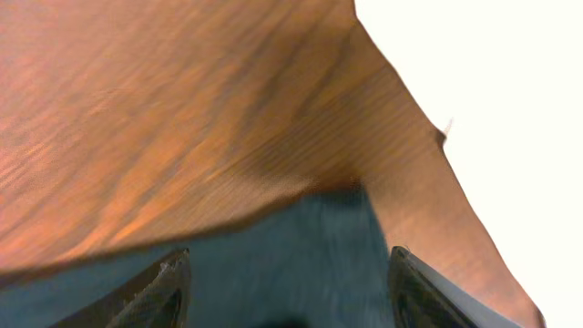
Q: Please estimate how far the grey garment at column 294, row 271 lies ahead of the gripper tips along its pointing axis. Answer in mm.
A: Approximately 52 mm.
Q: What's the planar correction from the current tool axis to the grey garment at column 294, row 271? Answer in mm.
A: Right 3 mm, down 52 mm.
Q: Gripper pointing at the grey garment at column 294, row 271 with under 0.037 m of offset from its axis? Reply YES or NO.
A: NO.
